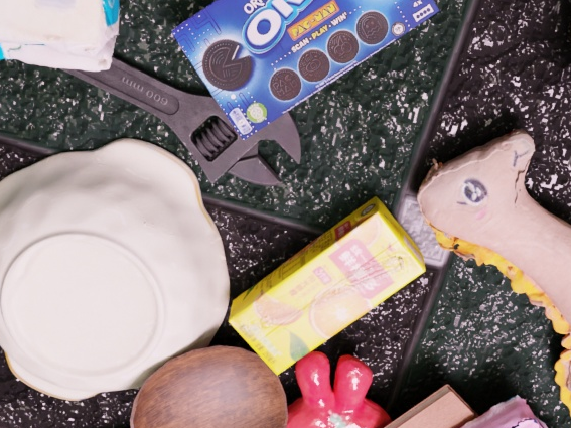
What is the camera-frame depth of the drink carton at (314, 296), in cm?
65.7
